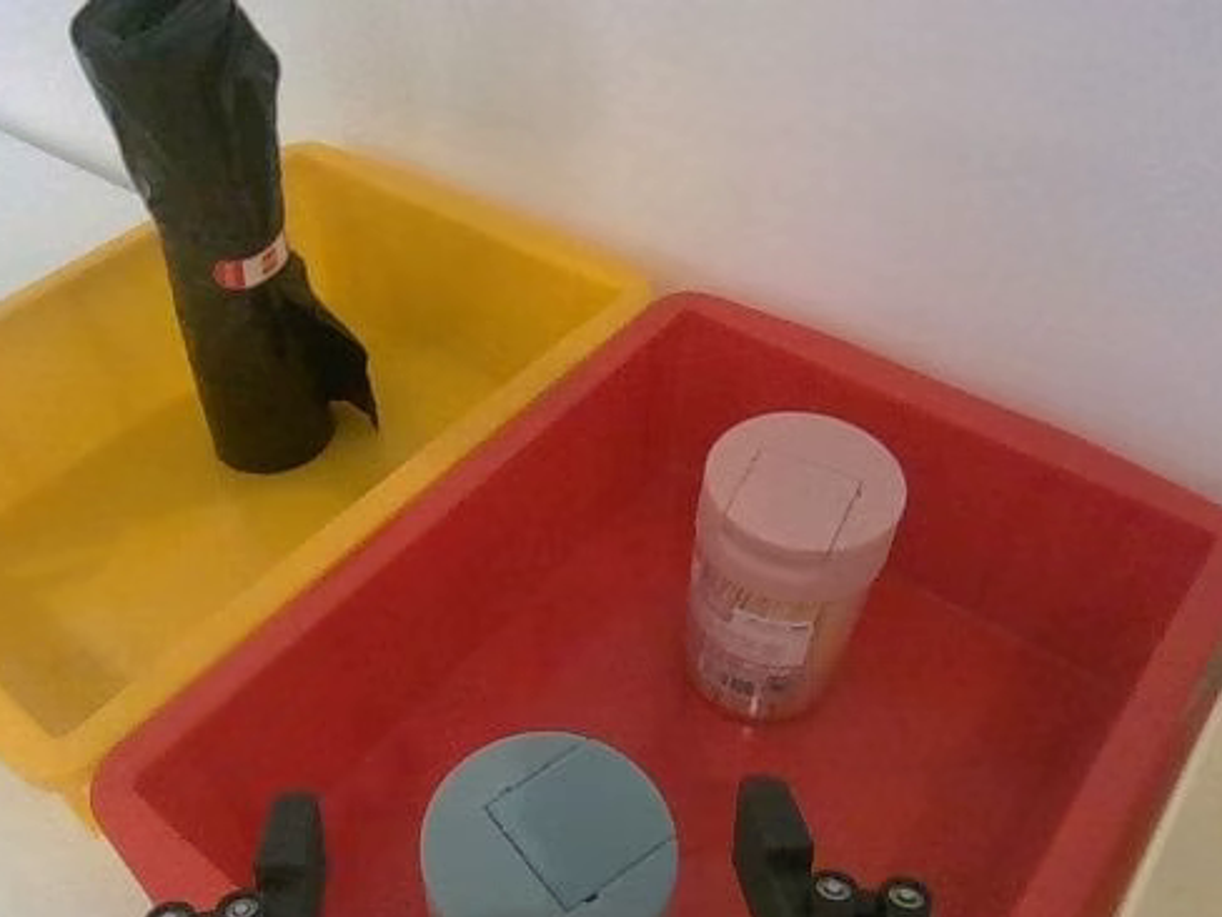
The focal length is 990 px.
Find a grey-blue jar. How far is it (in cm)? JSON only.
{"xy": [549, 905], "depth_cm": 17.9}
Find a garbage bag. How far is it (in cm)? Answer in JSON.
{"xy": [241, 279], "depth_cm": 30.5}
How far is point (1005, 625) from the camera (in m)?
0.306
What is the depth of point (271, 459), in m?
0.366
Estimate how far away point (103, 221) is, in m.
0.493
